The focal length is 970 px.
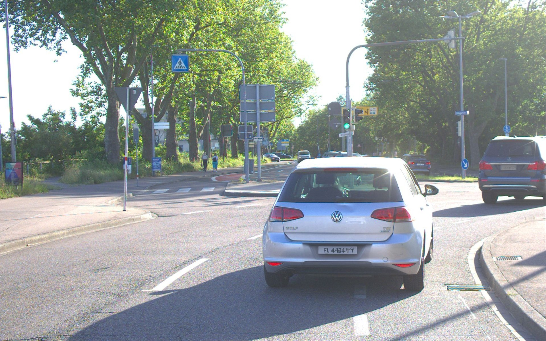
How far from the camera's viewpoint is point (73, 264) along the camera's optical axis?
1361 cm

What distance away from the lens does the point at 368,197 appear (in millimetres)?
9761

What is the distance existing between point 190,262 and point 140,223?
360 inches

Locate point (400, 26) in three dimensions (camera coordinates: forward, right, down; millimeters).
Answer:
(74963, 9979, -10768)

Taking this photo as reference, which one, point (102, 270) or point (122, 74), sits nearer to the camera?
point (102, 270)

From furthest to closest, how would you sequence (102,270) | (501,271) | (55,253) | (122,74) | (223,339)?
(122,74) > (55,253) > (102,270) > (501,271) > (223,339)

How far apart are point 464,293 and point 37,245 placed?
358 inches

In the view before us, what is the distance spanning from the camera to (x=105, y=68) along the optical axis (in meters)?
59.9

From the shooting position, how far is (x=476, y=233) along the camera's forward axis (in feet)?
58.3

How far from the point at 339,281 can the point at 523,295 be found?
6.14 ft

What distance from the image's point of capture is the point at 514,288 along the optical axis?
10.3 meters

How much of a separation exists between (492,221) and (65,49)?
5643 centimetres

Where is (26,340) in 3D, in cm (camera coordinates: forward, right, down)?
(803, -201, 142)

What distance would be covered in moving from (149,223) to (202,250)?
7470 millimetres

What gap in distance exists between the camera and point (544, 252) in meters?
13.3

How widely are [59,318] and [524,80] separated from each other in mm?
70093

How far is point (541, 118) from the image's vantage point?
256 ft

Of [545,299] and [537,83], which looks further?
[537,83]

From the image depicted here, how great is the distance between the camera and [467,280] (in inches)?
456

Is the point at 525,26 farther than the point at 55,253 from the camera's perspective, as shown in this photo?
Yes

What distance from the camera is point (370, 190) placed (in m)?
10.0

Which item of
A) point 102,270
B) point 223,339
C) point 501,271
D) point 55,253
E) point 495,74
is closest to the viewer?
point 223,339

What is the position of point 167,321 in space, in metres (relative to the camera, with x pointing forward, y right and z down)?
(8.88, -0.94, 1.40)
